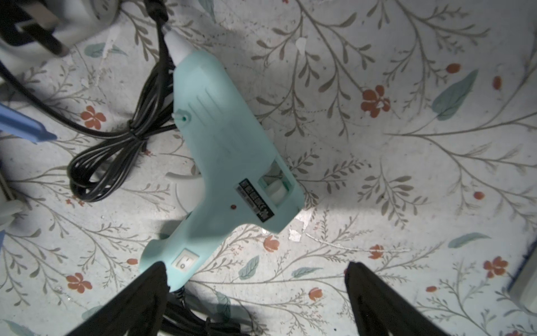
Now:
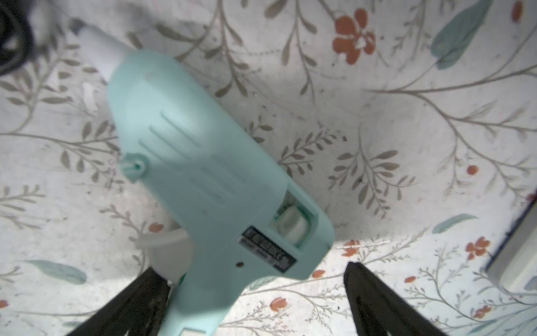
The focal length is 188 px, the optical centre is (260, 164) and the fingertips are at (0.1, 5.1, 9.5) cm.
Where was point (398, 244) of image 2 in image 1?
[417, 253]
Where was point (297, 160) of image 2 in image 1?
[335, 179]
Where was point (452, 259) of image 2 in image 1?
[471, 274]
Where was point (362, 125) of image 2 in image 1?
[382, 157]
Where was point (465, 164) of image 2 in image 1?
[471, 190]
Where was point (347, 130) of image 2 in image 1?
[372, 160]
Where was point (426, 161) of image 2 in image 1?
[436, 186]
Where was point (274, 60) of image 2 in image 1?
[322, 115]
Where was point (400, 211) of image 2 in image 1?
[416, 224]
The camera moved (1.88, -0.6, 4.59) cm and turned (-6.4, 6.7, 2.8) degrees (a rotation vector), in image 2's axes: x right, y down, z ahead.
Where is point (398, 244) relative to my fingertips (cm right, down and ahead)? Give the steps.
Match in image 1: (417, 253)
Lens distortion: small
Without the rotation = (417, 253) rotated by (6.4, -6.7, -2.8) degrees = (381, 216)
Disparity in y = 216 − 244 = -28 px
Pixels from centre = 216 − 164 = 52 px
Depth = (focal length × move down − pixels from centre × move ahead) / disparity = (188 × (-0.6) − 52 × 4.59) / (-28) = (-112.8 − 238.68) / (-28) = -351.48 / (-28) = 12.6 cm
Right of the camera ≈ 9.3 cm
Down from the camera ≈ 5.0 cm
From the fingertips = (right, down, depth) − fingertips = (9.3, 5.0, 12.6) − (0.1, 5.1, 9.5) = (9.2, -0.1, 3.1) cm
Between the fingers? no
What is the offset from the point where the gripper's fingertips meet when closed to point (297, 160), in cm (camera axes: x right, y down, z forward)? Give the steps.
Match in image 1: (335, 179)
Lens distortion: small
Without the rotation = (335, 179) rotated by (6.4, -6.7, -2.8) degrees = (311, 155)
Disparity in x = 311 − 297 = 14 px
Pixels from centre = 311 − 260 = 51 px
Depth = (focal length × move right − pixels from centre × move ahead) / disparity = (188 × 1.88 − 51 × 4.59) / 14 = (353.44 − 234.09) / 14 = 119.35 / 14 = 8.5 cm
Right of the camera = (x − centre x) × depth / focal length = (297 − 260) × 8.5 / 188 = 1.7 cm
Down from the camera = (y − centre y) × depth / focal length = (160 − 164) × 8.5 / 188 = -0.2 cm
From the fingertips = (right, down, depth) − fingertips = (1.7, -0.2, 8.5) − (0.1, 5.1, 9.5) = (1.6, -5.3, -1.0) cm
Between the fingers? no
